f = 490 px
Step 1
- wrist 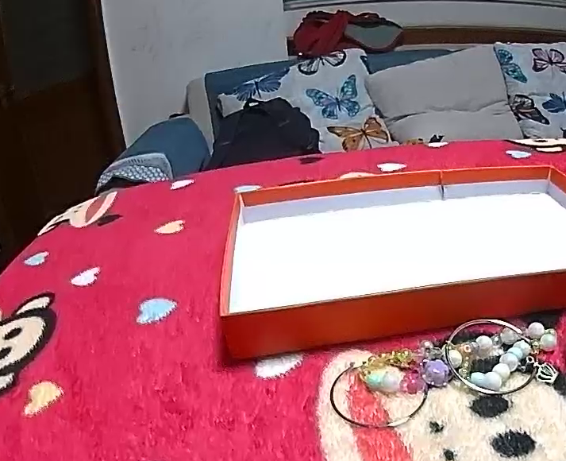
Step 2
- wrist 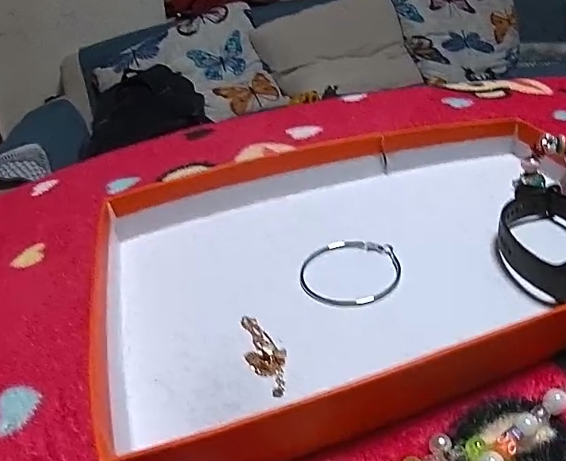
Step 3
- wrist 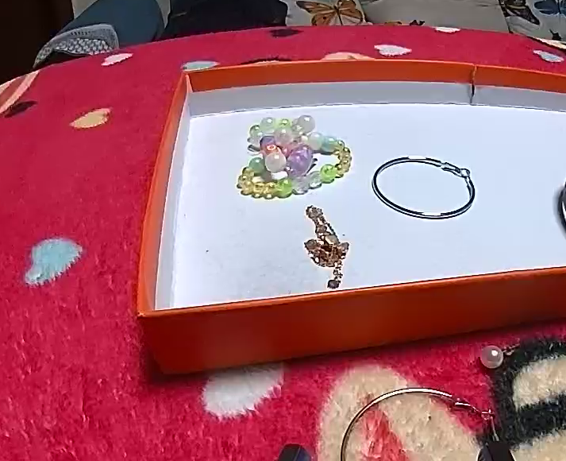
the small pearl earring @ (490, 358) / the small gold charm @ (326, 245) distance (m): 0.080
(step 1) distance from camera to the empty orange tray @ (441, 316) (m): 0.262
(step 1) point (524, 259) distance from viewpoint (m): 0.323
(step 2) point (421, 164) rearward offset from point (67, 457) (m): 0.161
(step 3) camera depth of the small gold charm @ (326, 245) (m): 0.197
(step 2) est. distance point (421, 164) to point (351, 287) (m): 0.143
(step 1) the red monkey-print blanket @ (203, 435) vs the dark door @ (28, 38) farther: dark door
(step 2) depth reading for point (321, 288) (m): 0.233
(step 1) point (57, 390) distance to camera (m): 0.281
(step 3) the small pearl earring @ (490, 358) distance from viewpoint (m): 0.148
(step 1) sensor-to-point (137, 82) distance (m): 2.080
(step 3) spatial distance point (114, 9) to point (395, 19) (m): 0.950
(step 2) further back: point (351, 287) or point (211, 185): point (211, 185)
